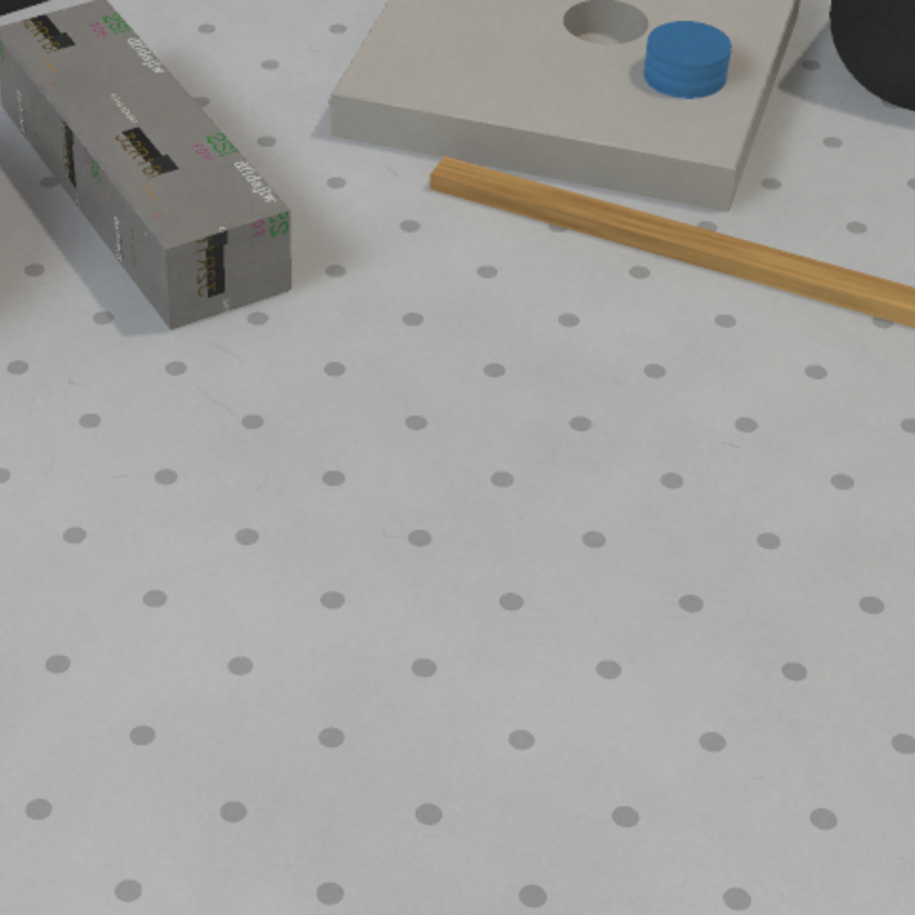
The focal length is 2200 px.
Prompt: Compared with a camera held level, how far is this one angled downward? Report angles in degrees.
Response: 43

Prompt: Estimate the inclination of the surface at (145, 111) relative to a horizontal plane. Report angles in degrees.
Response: 0

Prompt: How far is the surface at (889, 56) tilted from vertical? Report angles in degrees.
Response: 0

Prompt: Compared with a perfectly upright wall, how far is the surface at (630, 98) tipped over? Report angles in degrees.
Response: 90

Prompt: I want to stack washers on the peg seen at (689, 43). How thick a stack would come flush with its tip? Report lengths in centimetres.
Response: 0.9

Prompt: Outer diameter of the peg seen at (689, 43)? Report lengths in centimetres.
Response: 2.0

